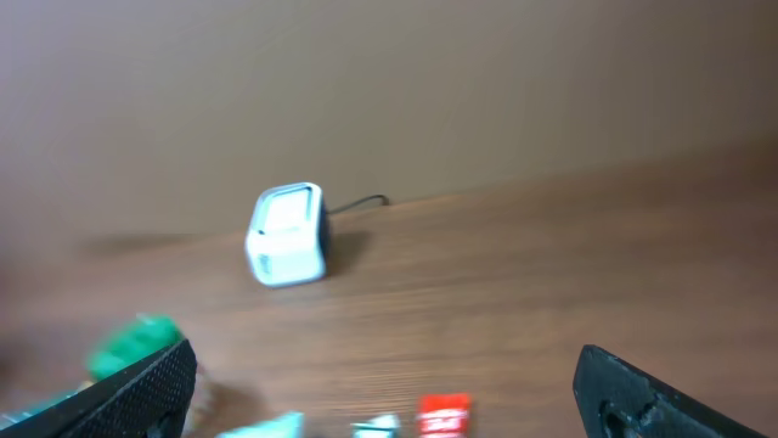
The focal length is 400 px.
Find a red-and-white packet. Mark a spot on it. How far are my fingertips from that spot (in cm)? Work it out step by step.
Where the fingertips would meet: at (384, 362), depth ≈ 9.5 cm
Red-and-white packet: at (444, 409), depth ≈ 27.7 cm
Ahead = object depth - fingertip depth = 27.7 - 9.5 = 18.2 cm
Right of the fingertips ≈ 4.2 cm
Down from the fingertips ≈ 10.0 cm
Total distance = √(ahead² + right² + down²) = √(18.2² + 4.2² + 10.0²) = 21.2 cm
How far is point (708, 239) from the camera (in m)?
0.386
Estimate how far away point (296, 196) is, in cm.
53.4
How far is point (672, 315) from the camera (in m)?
0.313
